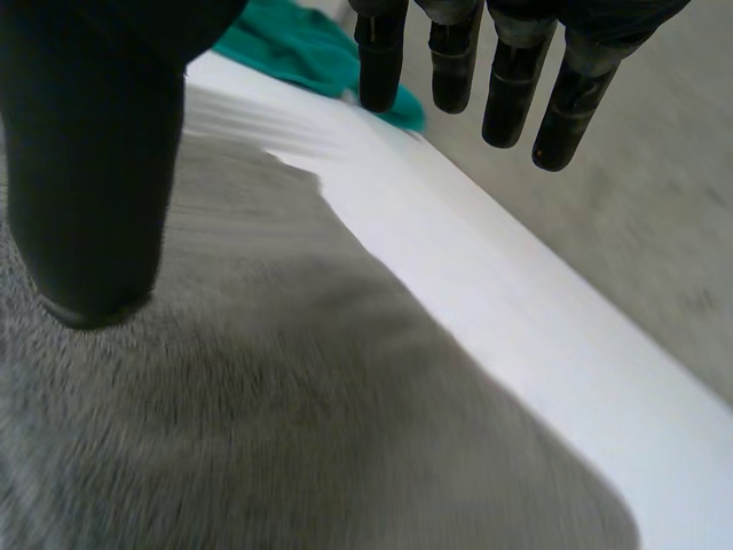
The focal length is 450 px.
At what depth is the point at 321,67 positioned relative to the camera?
606 millimetres

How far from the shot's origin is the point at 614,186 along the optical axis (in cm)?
57.7

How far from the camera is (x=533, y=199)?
650 mm

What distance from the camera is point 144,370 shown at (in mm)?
176

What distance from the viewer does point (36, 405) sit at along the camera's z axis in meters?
0.15

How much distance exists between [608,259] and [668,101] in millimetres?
200

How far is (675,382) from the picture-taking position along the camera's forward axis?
0.48 metres

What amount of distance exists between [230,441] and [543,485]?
0.17 metres

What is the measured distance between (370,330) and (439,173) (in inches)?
16.55

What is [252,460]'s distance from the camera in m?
0.17

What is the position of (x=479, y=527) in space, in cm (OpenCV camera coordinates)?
(5.2, 11.3, 19.8)

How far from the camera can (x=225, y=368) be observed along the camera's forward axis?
0.20m

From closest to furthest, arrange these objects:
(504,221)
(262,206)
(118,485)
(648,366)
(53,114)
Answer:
(53,114), (118,485), (262,206), (648,366), (504,221)

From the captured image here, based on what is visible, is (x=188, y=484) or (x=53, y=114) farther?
(x=188, y=484)

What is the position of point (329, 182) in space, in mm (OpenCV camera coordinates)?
(-30, -79, 403)

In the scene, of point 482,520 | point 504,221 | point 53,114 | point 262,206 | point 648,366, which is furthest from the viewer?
point 504,221

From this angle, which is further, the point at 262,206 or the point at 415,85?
the point at 415,85

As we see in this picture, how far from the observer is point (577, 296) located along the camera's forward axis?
0.53 meters

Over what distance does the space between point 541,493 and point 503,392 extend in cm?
6.6

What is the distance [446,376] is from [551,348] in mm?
150

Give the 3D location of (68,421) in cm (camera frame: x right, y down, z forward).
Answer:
(-9.8, 5.0, 14.9)

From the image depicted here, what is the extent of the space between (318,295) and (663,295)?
0.48 meters

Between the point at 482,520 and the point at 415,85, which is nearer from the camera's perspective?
the point at 482,520
